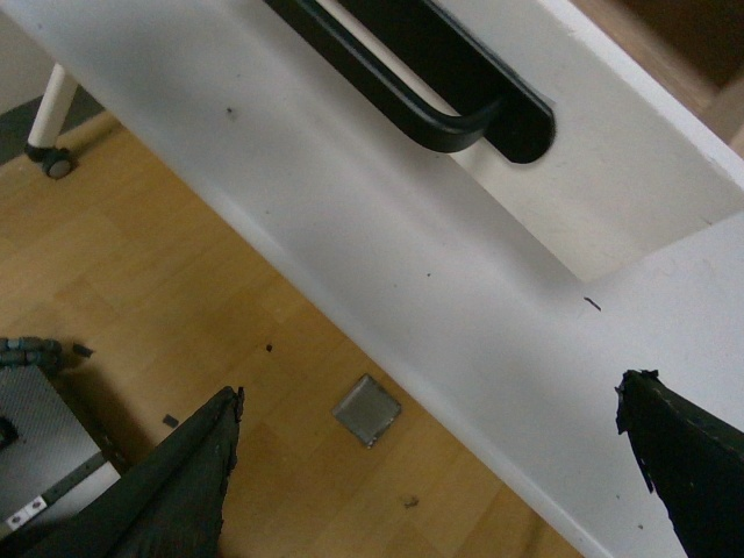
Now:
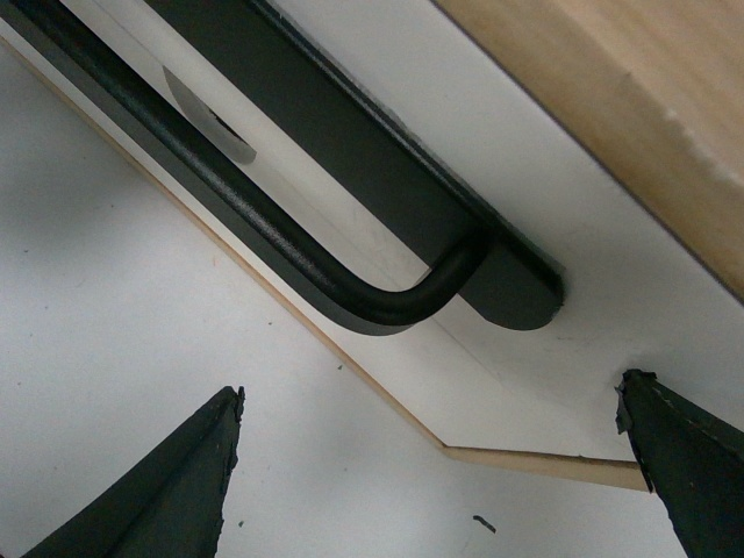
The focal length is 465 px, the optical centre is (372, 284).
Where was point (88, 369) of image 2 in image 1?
[326, 171]
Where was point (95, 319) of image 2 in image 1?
[327, 143]
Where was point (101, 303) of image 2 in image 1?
[330, 134]
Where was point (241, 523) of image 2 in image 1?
[428, 276]
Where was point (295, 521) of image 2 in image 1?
[463, 280]
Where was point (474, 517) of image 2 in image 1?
[585, 298]
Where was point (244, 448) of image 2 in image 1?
[427, 231]
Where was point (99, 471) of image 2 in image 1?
[339, 231]
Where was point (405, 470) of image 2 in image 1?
[535, 261]
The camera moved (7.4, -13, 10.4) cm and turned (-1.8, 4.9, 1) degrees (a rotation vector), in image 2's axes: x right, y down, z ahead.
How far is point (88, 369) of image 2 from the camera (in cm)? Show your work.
Same point in image 1: (326, 171)
Lens distortion: small
Corrected for the turn = (326, 171) rotated by (1.8, -4.9, -1) degrees = (283, 155)
Parallax in y = 155 - 369 = -214 px
Pixels from centre = 155 - 284 = -129 px
Depth = (focal length * move down - pixels from centre * move ahead) / parallax = (465 * (-13) - (-129) * 10.4) / (-214) = (-6045 - (-1341.6)) / (-214) = -4703.4 / (-214) = 22.0 cm
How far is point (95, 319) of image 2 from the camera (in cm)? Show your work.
Same point in image 1: (327, 143)
Lens distortion: small
Corrected for the turn = (327, 143) rotated by (1.8, -4.9, -1) degrees = (283, 126)
Parallax in y = 126 - 319 = -193 px
Pixels from centre = 126 - 284 = -158 px
Depth = (focal length * move down - pixels from centre * move ahead) / parallax = (465 * (-13) - (-158) * 10.4) / (-193) = (-6045 - (-1643.2)) / (-193) = -4401.8 / (-193) = 22.8 cm
